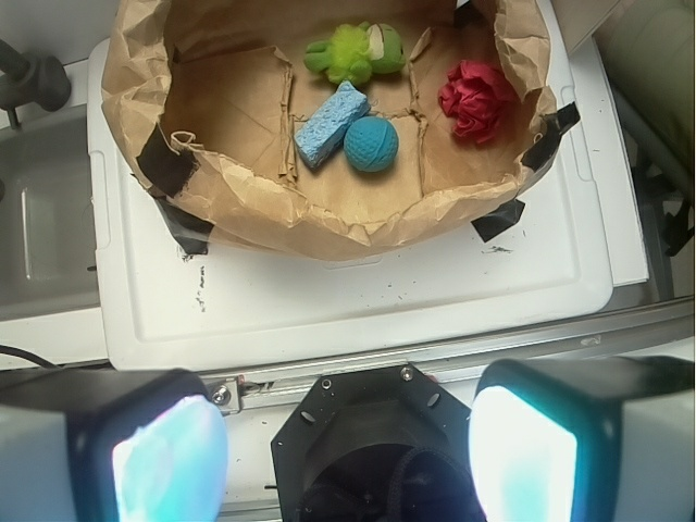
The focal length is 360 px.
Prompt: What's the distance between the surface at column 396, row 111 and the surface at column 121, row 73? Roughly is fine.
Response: approx 8 inches

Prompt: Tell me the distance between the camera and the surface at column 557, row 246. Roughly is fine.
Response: The depth is 11 inches.

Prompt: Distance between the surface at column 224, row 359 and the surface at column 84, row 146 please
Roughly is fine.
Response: I get 9 inches.

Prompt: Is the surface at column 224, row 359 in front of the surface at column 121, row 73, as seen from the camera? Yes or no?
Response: No.

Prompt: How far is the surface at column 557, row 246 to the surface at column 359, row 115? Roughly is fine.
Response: 7 inches

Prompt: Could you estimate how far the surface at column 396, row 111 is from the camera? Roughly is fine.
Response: Estimated at 11 inches.

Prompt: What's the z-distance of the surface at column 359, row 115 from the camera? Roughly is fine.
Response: Around 10 inches.

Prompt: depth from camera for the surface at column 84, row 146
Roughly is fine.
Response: Somewhere near 12 inches.

